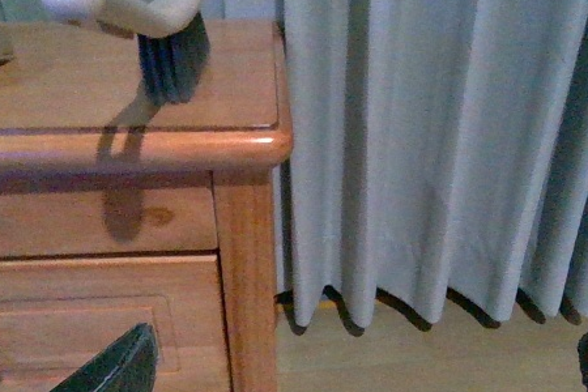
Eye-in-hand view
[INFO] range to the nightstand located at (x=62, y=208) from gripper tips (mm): 317
